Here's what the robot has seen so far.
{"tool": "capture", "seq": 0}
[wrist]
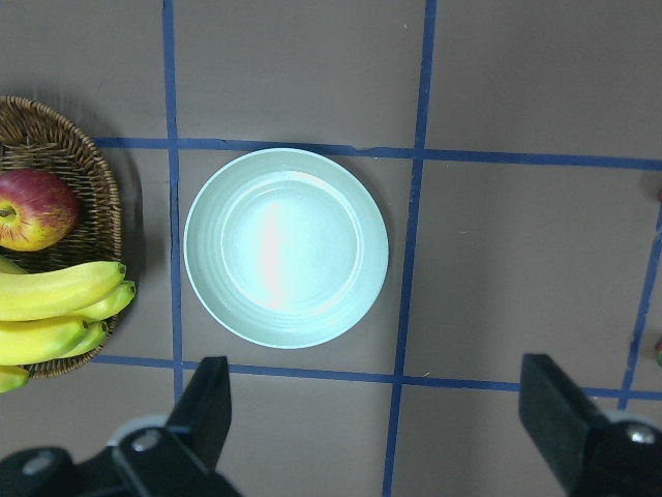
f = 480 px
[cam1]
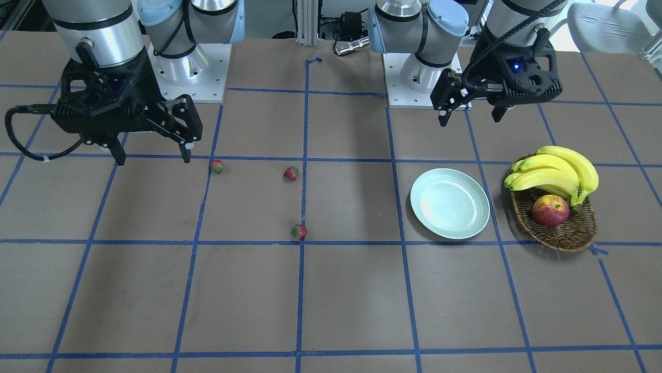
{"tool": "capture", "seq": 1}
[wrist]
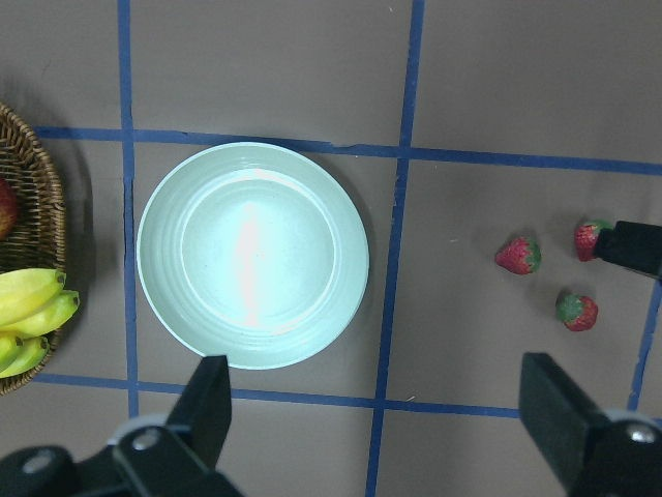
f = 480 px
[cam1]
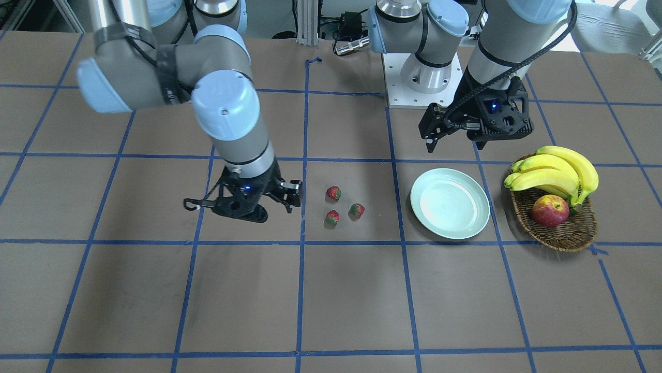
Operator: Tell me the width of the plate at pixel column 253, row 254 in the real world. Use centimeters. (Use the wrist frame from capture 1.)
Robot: about 19.9 centimetres
